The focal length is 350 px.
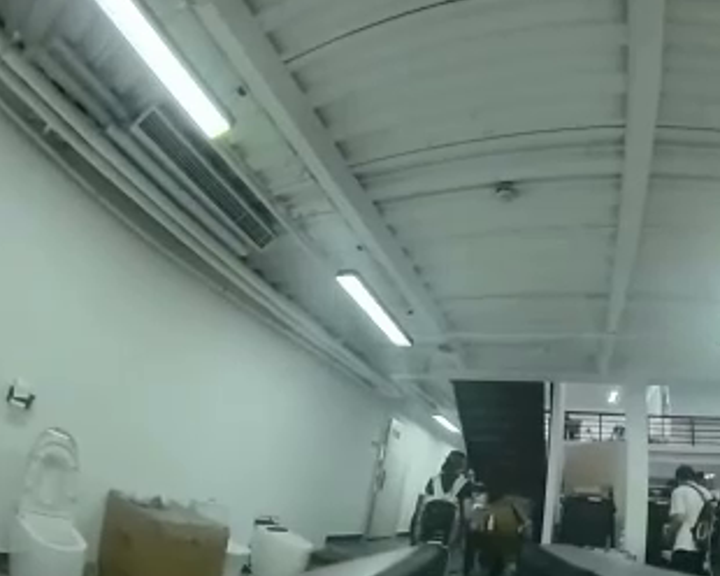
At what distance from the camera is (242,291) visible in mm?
3483

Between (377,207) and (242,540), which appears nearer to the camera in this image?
(377,207)

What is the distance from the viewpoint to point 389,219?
8.744 feet

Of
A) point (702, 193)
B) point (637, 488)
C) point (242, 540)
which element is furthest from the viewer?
point (242, 540)

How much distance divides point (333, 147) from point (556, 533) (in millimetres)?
4116

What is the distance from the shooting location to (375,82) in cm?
184.4

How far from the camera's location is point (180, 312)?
3.087m

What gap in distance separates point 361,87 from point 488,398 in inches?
156.99

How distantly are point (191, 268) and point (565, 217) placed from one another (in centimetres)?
292.3

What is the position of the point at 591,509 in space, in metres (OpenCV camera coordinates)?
(2.301, 2.287, 2.598)

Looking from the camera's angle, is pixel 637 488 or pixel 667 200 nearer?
pixel 667 200

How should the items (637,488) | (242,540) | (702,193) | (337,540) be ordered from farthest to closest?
(337,540) → (242,540) → (637,488) → (702,193)

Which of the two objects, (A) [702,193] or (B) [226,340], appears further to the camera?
(B) [226,340]

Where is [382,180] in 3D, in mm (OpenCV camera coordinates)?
(123, -705, 2372)

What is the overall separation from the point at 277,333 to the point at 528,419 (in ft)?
10.951

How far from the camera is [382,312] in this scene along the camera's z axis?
306.5 centimetres

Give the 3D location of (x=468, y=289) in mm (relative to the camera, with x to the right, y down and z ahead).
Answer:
(950, -12, 3093)

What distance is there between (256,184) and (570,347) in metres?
3.310

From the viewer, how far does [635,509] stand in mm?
2191

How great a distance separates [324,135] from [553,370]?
135.25 inches

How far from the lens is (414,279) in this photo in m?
3.019

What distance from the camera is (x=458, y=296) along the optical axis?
3.210 meters

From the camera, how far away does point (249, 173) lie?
2.627 meters
